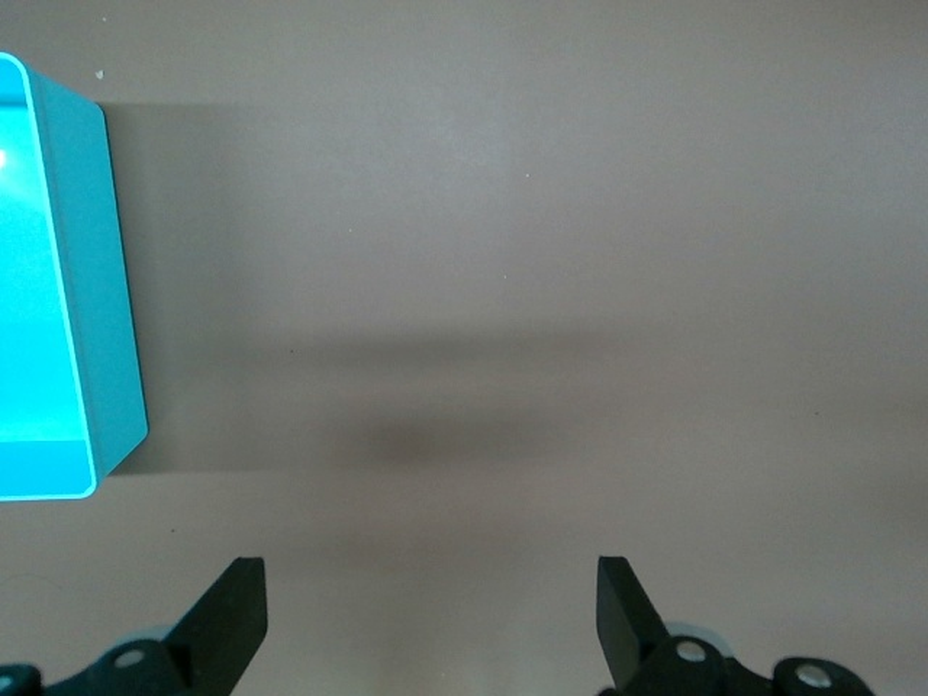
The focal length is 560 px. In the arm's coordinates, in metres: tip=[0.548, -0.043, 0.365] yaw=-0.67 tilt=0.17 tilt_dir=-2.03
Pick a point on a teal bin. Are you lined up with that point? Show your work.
Teal bin: at (108, 321)
Spot straight below the gripper: (441, 319)
Offset right in the image ≈ -0.282 m
Offset up in the image ≈ 0.016 m
Image right, in the arm's axes = (cos(yaw), sin(yaw)) = (cos(-0.67), sin(-0.67)) = (0.784, -0.621)
Image up, in the arm's axes = (-sin(yaw), cos(yaw)) = (0.621, 0.784)
Move = offset right × image right + offset up × image up = -0.282 × (0.784, -0.621) + 0.016 × (0.621, 0.784) = (-0.211, 0.188) m
New position = tip + move = (0.548, -0.043) + (-0.211, 0.188) = (0.337, 0.145) m
Length of the move = √((-0.211)² + 0.188²) = 0.283 m
Lined up (within 0.02 m)? 0.283 ≥ 0.02, so no
